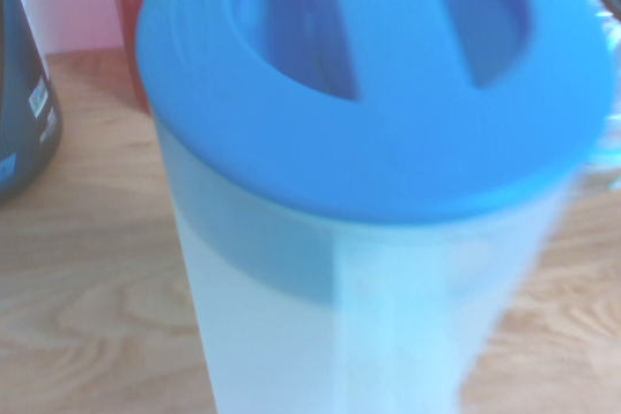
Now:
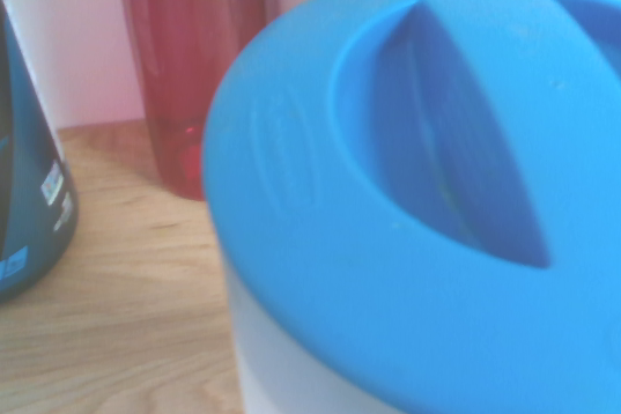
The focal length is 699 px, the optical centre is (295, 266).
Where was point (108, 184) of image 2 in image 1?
[90, 105]
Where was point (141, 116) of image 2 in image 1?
[121, 44]
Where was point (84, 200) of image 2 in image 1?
[68, 119]
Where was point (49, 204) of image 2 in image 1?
[35, 116]
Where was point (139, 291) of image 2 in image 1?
[116, 202]
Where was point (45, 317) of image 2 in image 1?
[31, 220]
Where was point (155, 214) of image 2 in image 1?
[133, 134]
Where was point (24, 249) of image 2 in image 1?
[13, 155]
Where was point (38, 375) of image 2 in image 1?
[24, 269]
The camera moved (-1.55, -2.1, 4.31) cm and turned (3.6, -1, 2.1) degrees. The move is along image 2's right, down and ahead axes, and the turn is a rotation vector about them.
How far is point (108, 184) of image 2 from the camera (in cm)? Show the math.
Match in image 1: (90, 105)
Lens distortion: small
With the camera's turn undone = (90, 105) rotated by (-3.6, 1, -2.1) degrees = (101, 159)
Shift in y = 159 - 184 = -25 px
Pixels from centre = 159 - 266 = -107 px
Depth = (focal length * move down - pixels from centre * move ahead) / shift = (699 * (-2.1) - (-107) * 4.31) / (-25) = (-1467.9 - (-461.17)) / (-25) = -1006.73 / (-25) = 40.3 cm
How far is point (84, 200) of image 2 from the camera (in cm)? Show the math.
Match in image 1: (68, 119)
Lens distortion: small
With the camera's turn undone = (68, 119) rotated by (-3.6, 1, -2.1) degrees = (79, 173)
Shift in y = 173 - 200 = -27 px
Pixels from centre = 173 - 266 = -93 px
Depth = (focal length * move down - pixels from centre * move ahead) / shift = (699 * (-2.1) - (-93) * 4.31) / (-27) = (-1467.9 - (-400.83)) / (-27) = -1067.07 / (-27) = 39.5 cm
